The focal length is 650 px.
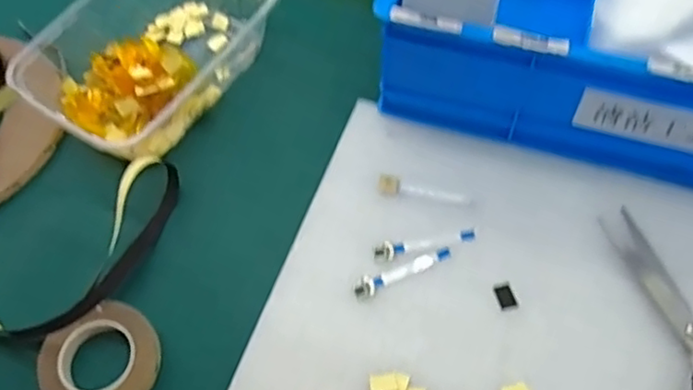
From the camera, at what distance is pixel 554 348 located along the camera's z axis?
34.2cm

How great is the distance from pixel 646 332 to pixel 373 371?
0.145 m

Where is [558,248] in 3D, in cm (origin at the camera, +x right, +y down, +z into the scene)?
(12.1, 3.1, 37.0)

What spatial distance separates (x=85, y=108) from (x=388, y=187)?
0.214 meters

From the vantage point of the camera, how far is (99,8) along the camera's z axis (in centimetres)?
44.6

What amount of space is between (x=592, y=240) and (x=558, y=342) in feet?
0.213

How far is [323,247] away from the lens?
1.243ft

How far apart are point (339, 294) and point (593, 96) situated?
0.599ft

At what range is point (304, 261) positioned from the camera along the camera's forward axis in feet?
1.232

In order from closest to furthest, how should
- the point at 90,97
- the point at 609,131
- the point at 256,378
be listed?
the point at 256,378
the point at 609,131
the point at 90,97

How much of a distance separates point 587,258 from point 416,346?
109 millimetres

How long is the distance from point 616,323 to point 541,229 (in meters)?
0.066

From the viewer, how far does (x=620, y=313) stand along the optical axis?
0.346 m

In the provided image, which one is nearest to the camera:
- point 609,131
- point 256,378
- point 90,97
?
point 256,378

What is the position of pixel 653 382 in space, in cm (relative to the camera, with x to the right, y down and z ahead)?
(15.6, 9.5, 32.7)

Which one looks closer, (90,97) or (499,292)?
(499,292)

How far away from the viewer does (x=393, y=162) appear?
40.6cm

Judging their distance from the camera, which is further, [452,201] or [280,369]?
[452,201]

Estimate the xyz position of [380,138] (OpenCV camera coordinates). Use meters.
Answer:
(0.022, -0.036, 0.415)

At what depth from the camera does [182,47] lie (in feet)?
1.550

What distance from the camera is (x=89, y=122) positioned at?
43.9 cm

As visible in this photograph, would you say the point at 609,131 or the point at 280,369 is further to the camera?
the point at 609,131

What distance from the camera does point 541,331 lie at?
34.8 centimetres
